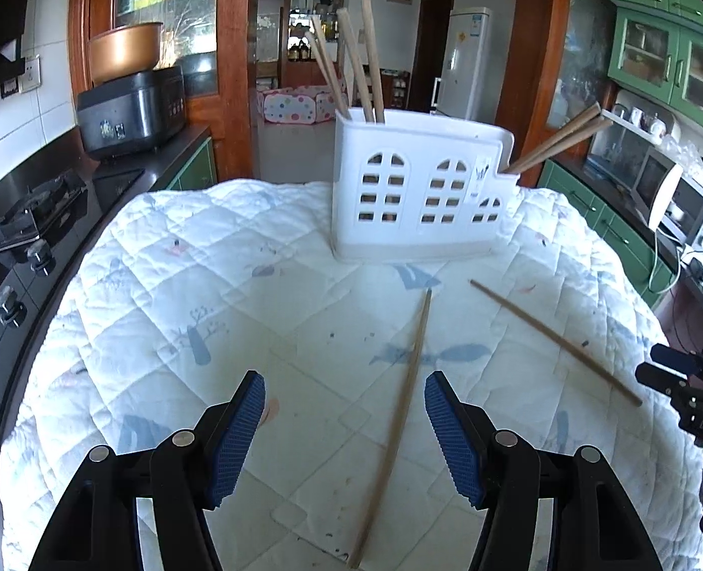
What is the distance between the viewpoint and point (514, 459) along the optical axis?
6.2 centimetres

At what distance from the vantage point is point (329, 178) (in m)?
2.313

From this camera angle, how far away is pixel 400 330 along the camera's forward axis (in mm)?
258

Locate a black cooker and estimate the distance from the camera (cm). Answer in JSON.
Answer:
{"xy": [130, 113], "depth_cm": 54.0}

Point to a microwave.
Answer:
(679, 204)

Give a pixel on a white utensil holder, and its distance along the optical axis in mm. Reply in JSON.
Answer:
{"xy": [417, 199], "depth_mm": 277}

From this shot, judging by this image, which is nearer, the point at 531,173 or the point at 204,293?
the point at 204,293

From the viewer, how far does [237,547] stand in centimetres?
12.2

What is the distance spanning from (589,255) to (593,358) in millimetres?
230

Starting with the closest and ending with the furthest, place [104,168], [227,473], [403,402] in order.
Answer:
[227,473] → [403,402] → [104,168]

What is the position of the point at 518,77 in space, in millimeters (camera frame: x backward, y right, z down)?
(-993, 739, -922)

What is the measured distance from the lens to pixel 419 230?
302 millimetres

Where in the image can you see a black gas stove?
[24, 224]

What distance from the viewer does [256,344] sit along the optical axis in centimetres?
23.4

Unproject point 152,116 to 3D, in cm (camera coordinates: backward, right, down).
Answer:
(-58.4, -50.2, -43.9)

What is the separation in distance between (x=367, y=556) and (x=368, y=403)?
10.7 cm

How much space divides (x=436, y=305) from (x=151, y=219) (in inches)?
14.73

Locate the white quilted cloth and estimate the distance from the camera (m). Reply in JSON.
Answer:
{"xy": [191, 274], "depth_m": 0.284}

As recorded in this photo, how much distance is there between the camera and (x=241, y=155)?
3.159ft

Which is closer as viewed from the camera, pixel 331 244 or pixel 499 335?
pixel 499 335

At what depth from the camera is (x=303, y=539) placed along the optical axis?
13.3cm

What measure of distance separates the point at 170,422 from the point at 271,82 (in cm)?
510.8
